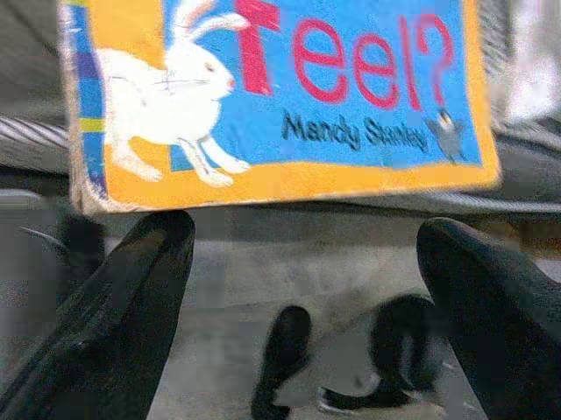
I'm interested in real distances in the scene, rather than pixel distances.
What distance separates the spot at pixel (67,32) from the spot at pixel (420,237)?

0.104 m

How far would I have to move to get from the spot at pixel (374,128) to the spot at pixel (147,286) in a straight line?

0.093 m

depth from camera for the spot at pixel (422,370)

0.292 m

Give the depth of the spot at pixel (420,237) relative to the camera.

0.101 m

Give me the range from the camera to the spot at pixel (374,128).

0.126 m

